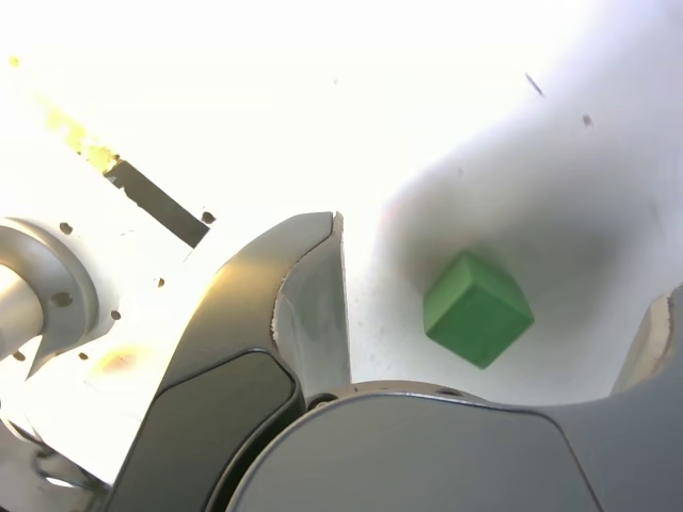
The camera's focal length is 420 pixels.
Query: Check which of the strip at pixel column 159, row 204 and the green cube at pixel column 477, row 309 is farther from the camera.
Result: the strip
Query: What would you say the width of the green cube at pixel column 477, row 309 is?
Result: 52 millimetres
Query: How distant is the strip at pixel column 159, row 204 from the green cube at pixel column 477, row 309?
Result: 195 millimetres
